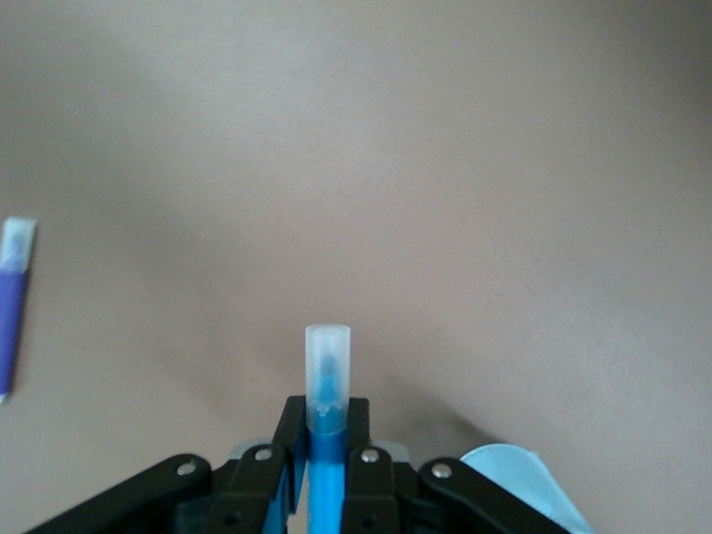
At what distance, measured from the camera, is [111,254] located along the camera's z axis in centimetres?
29.9

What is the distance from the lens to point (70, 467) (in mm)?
313

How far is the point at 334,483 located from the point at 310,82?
0.245 m

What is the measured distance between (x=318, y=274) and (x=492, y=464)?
0.173 meters

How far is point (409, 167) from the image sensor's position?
29.2cm

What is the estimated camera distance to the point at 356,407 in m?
0.148

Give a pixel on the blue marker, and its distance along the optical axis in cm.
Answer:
(328, 373), 14.4 cm

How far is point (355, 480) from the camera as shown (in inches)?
4.22

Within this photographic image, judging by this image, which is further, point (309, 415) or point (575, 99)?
point (575, 99)

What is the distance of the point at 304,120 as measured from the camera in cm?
29.0

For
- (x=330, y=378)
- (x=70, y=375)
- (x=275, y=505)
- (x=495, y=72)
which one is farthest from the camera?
(x=70, y=375)

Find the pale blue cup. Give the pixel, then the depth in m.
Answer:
(517, 478), 0.267 m

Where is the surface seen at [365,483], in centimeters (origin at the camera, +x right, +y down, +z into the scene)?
(0.2, 5.3, 10.6)

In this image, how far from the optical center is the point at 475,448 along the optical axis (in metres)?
0.309

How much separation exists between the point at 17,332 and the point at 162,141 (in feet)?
0.559

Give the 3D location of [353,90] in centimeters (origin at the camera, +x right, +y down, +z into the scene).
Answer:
(-0.4, -11.9, 28.8)

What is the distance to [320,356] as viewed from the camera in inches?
5.71

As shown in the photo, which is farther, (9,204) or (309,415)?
(9,204)

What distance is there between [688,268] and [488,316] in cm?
14.2
